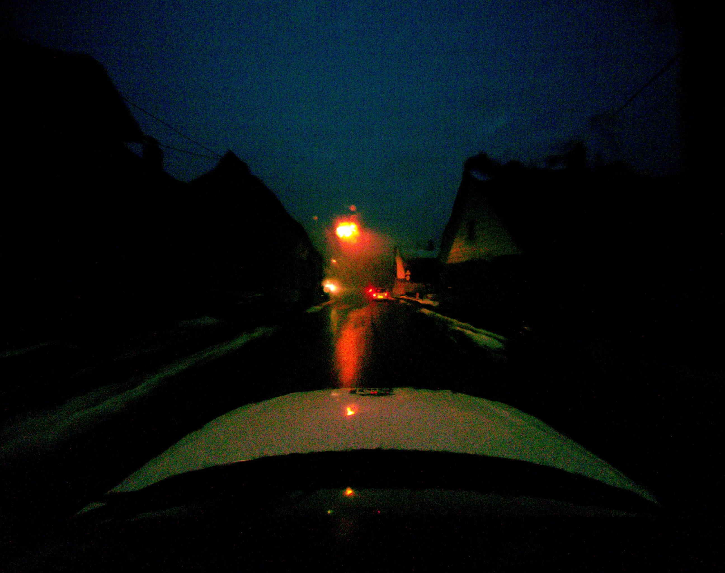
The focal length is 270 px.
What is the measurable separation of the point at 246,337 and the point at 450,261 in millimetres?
11361

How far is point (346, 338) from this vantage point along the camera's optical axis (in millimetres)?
7733

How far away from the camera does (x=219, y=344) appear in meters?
6.41

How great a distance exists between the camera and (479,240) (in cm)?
1245

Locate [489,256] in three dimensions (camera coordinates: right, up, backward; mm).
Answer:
(5241, 1212, -11683)

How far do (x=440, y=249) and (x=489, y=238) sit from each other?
456 cm

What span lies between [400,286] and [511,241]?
25.9 meters

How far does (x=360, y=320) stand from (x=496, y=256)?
6.37 meters

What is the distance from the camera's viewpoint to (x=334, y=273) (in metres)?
43.6

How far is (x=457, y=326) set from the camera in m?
9.86

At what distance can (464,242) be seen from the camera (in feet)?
44.9

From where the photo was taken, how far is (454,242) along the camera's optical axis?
1476 cm

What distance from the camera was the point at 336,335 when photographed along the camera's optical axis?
27.4 feet

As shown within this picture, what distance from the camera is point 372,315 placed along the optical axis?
1411cm

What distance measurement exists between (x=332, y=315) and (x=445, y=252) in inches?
1185

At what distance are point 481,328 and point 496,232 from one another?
172 inches

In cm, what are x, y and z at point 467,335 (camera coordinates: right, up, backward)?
(307, -154, -835)

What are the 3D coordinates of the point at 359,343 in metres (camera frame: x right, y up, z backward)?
(-0.21, -1.52, -7.14)
